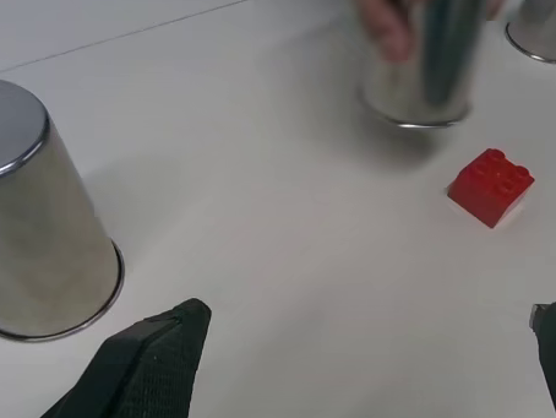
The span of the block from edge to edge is 1.3 inches.
